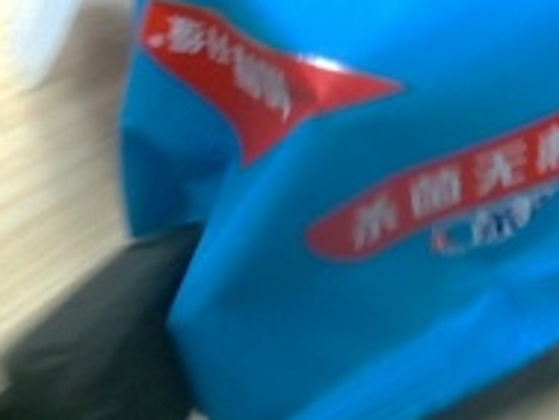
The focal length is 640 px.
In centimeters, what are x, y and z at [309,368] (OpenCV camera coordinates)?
(0.4, 1.9, 7.9)

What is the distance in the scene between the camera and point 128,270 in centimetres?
8.0

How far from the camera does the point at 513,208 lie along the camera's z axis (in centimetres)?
7.2

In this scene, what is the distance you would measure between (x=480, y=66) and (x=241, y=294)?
0.117ft

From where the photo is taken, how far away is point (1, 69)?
16.8cm

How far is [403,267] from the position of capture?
2.93 inches

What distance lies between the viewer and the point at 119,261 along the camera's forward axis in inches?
3.24

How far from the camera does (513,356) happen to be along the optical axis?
0.270 feet

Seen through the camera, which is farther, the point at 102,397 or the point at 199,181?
the point at 199,181

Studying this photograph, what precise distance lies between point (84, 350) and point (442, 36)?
0.047 meters

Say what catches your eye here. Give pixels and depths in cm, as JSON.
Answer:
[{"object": "pack", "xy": [495, 125], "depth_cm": 6.6}]

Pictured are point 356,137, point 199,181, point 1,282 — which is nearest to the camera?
point 356,137

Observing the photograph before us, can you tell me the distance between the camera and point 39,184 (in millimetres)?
150

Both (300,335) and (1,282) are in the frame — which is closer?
(300,335)

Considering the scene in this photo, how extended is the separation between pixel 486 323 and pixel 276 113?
38 millimetres

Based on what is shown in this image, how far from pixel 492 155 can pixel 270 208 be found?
25 mm

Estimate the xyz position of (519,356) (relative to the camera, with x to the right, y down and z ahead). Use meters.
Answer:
(0.032, 0.020, 0.083)

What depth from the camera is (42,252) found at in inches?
5.56
